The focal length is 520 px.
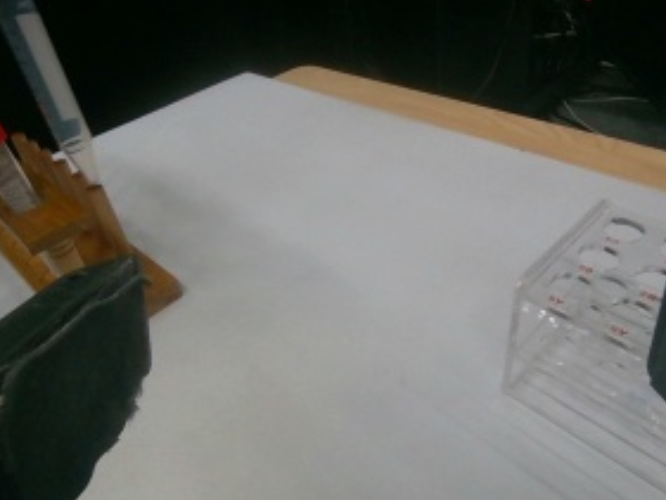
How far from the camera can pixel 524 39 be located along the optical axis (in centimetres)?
150.5

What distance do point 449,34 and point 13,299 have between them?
1.438m

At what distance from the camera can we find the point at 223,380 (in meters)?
0.284

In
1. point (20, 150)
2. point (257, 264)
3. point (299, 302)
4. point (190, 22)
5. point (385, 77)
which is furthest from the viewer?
point (385, 77)

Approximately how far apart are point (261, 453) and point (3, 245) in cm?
29.1

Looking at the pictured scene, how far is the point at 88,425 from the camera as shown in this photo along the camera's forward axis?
0.071 metres

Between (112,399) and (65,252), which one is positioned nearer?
(112,399)

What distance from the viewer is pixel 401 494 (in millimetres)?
221

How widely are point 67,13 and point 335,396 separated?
102.4cm

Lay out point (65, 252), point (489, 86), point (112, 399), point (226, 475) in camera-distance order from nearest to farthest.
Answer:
point (112, 399) < point (226, 475) < point (65, 252) < point (489, 86)

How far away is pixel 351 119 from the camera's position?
523 millimetres

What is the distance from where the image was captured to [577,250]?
222mm

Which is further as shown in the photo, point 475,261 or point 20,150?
point 20,150

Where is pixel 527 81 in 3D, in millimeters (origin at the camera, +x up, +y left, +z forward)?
(533, -615, 1606)

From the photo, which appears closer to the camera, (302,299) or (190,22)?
(302,299)

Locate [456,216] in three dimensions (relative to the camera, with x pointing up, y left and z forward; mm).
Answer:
(24, -89, 370)

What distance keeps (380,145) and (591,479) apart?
0.329 m

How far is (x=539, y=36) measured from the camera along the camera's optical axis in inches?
64.24

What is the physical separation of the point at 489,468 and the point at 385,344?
85 mm

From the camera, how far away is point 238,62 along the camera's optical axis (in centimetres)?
138.9

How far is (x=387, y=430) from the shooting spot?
0.246m

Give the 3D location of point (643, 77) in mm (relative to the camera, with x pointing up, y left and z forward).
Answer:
(551, -988, 1601)

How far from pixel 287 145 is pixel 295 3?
1.191 m
